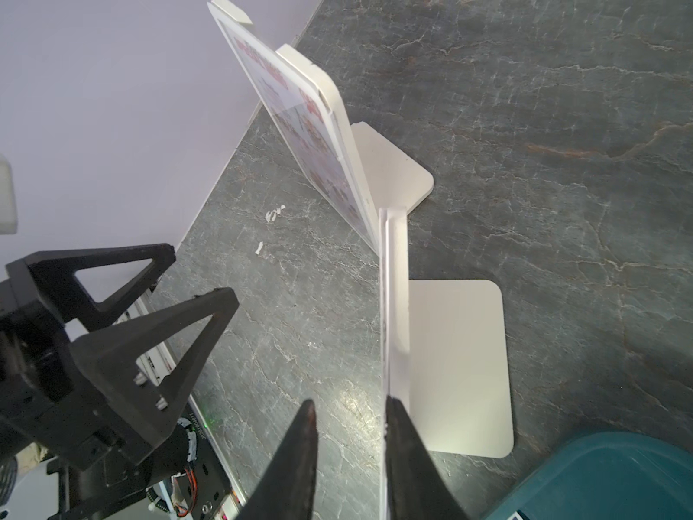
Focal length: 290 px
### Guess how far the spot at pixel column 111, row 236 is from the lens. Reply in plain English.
I'd say 47.6 cm.

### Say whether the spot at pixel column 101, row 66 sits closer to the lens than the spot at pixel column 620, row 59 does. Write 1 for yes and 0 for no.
0

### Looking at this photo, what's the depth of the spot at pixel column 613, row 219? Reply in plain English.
Its depth is about 25.4 cm.

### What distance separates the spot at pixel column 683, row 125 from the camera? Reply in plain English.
24.2 cm.

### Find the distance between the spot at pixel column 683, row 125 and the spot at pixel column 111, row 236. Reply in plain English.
It's about 71.4 cm.

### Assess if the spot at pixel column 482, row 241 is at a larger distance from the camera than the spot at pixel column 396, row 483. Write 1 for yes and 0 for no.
1

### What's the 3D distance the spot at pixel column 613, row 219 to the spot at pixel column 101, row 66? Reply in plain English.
I get 59.6 cm.

